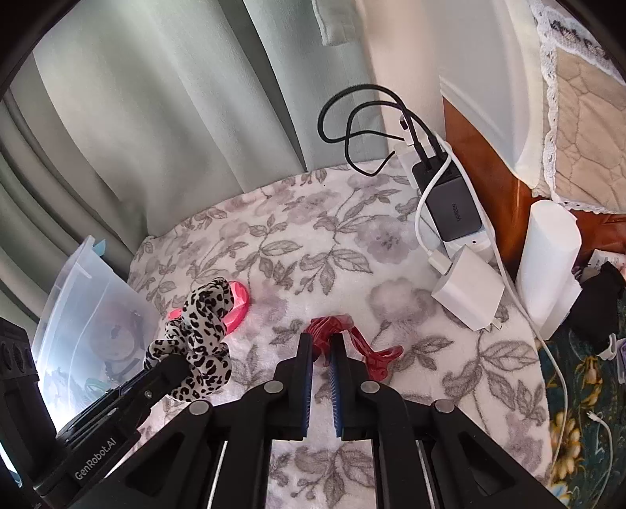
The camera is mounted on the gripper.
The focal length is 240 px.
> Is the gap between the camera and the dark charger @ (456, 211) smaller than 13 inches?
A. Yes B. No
A
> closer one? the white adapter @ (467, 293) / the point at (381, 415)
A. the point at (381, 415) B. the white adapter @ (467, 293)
A
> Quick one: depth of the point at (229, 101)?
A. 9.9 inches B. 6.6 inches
A
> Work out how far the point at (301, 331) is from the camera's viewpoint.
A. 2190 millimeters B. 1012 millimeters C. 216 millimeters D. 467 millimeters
C
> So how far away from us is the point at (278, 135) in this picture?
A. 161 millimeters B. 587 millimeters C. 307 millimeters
C
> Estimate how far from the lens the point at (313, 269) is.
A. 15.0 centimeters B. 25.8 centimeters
B
